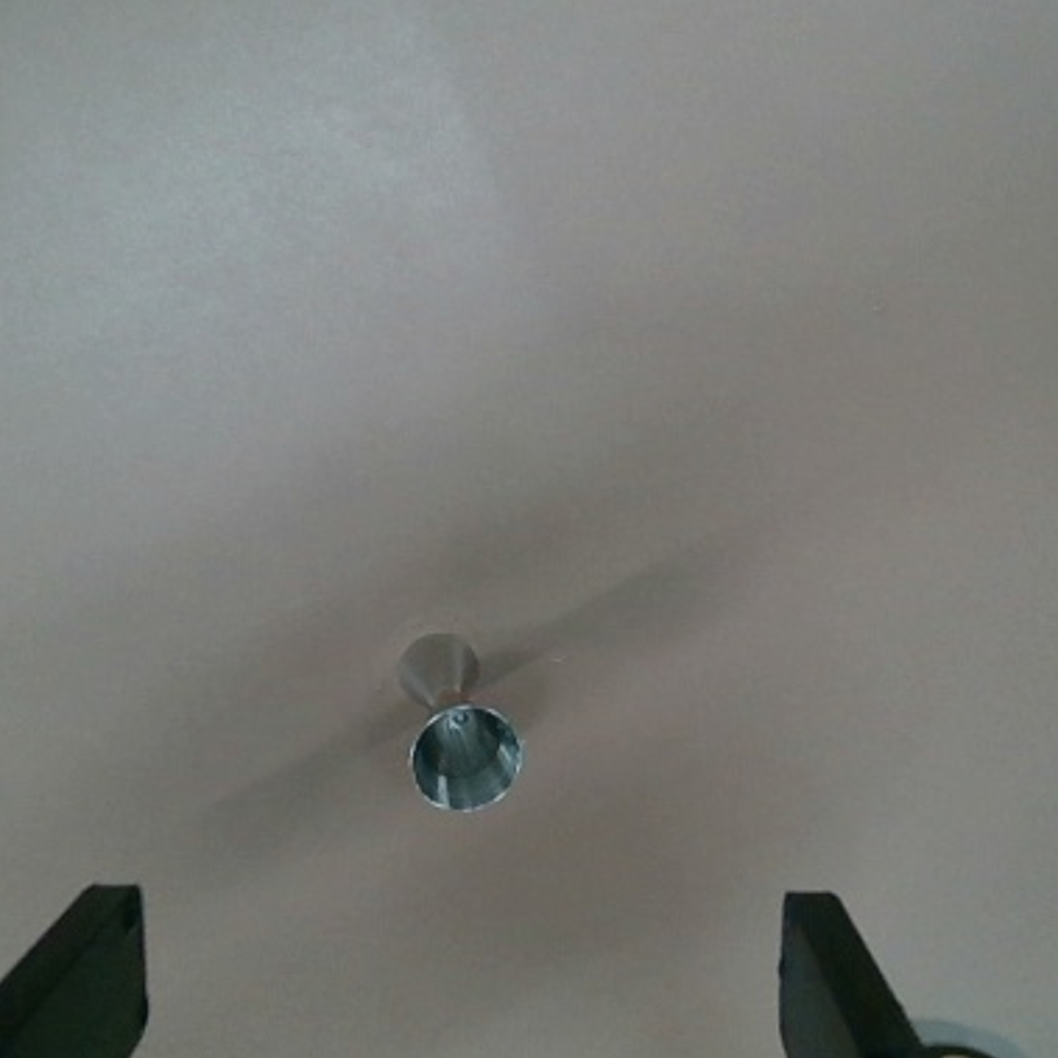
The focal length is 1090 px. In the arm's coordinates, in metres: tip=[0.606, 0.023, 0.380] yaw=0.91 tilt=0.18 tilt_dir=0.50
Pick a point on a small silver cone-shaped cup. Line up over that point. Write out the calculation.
Small silver cone-shaped cup: at (481, 774)
Spot straight below the gripper: (389, 505)
Error right in the image: about 0.040 m
Error up in the image: about -0.136 m
Image right, in the arm's axes = (cos(yaw), sin(yaw)) = (cos(0.91), sin(0.91)) = (0.614, 0.790)
Image up, in the arm's axes = (-sin(yaw), cos(yaw)) = (-0.790, 0.614)
Move = error right * image right + error up * image up = 0.040 * (0.614, 0.790) + (-0.136) * (-0.790, 0.614) = (0.132, -0.052) m
Target = tip + move = (0.606, 0.023) + (0.132, -0.052) = (0.738, -0.029) m
Distance to move = sqrt(0.132^2 + (-0.052)^2) = 0.142 m
Lined up to begin with (within 0.02 m)? 0.142 >= 0.02, so no
